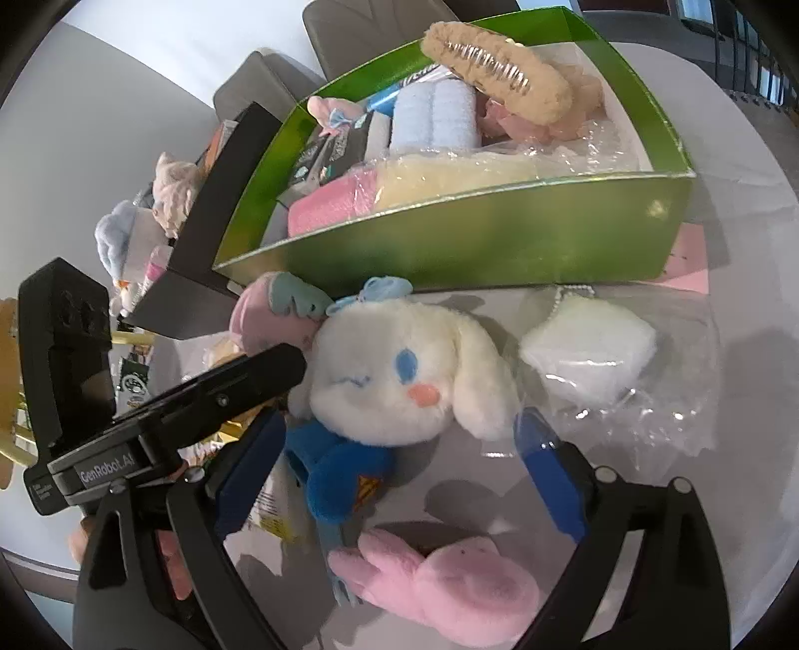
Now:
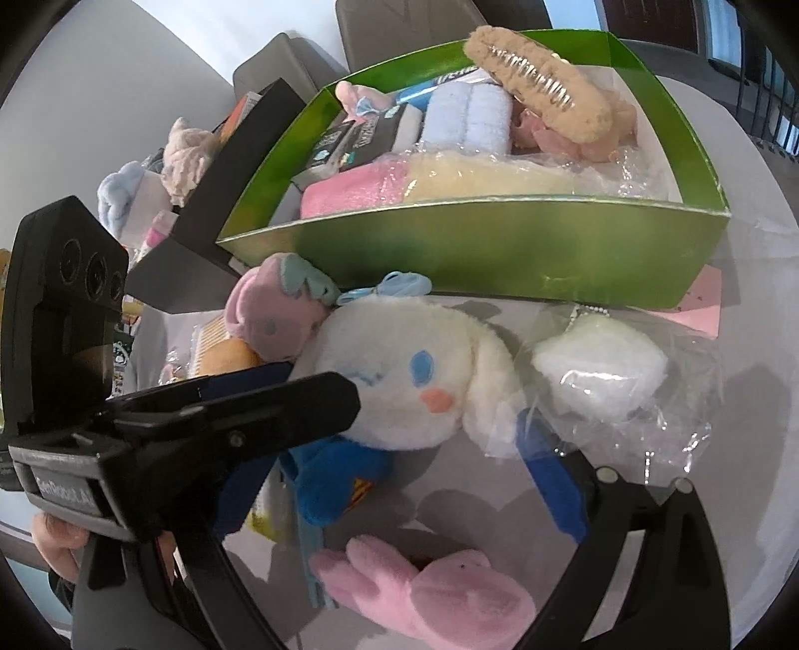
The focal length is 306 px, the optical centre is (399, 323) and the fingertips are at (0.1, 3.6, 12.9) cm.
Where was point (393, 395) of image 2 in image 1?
[382, 395]
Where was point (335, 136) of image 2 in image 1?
[313, 151]
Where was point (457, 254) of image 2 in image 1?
[429, 253]
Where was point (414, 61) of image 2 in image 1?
[379, 66]
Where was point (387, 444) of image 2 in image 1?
[385, 441]
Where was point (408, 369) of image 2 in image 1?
[393, 369]
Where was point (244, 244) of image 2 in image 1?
[238, 267]
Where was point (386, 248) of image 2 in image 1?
[366, 256]
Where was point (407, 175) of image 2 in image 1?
[375, 184]
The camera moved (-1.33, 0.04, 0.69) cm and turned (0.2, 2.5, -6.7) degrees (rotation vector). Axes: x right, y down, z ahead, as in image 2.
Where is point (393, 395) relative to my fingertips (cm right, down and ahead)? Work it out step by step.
Same point in image 1: (382, 395)
Lens distortion: small
Corrected for the turn = (382, 395) rotated by (-0.2, -2.5, 6.7) degrees = (360, 393)
Disparity in x = 360 - 393 = -33 px
Pixels from centre = 360 - 399 = -39 px
Depth = (focal length · move right - pixels from centre · move ahead) / disparity = (306 · (-1.33) - (-39) · 0.69) / (-33) = (-406.98 - (-26.91)) / (-33) = -380.07 / (-33) = 11.5 cm
Right of the camera = (x - centre x) · depth / focal length = (393 - 399) · 11.5 / 306 = -0.2 cm
Down from the camera = (y - centre y) · depth / focal length = (395 - 323) · 11.5 / 306 = 2.7 cm
Offset = (right, down, depth) - fingertips = (-0.2, 2.7, 11.5) - (0.1, 3.6, 12.9) = (-0.3, -0.9, -1.4) cm
Between the fingers? maybe
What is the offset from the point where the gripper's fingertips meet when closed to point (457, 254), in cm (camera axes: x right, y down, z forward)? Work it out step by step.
Same point in image 1: (429, 253)
Lens distortion: small
Corrected for the turn = (429, 253) rotated by (-0.2, -2.5, 6.7) degrees = (423, 258)
Disparity in x = 423 - 457 = -34 px
Pixels from centre = 423 - 399 = 24 px
Depth = (focal length · move right - pixels from centre · move ahead) / disparity = (306 · (-1.33) - 24 · 0.69) / (-34) = (-406.98 - 16.56) / (-34) = -423.54 / (-34) = 12.5 cm
Right of the camera = (x - centre x) · depth / focal length = (457 - 399) · 12.5 / 306 = 2.4 cm
Down from the camera = (y - centre y) · depth / focal length = (254 - 323) · 12.5 / 306 = -2.8 cm
Offset = (right, down, depth) - fingertips = (2.4, -2.8, 12.5) - (0.1, 3.6, 12.9) = (2.3, -6.4, -0.4) cm
Between the fingers? no
